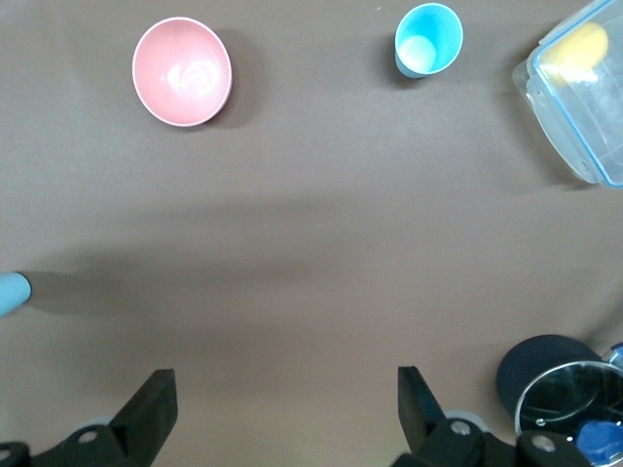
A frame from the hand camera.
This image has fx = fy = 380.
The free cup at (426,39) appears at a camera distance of 498 mm.
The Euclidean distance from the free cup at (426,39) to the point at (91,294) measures 651 mm.
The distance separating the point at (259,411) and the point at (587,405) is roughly 511 mm.
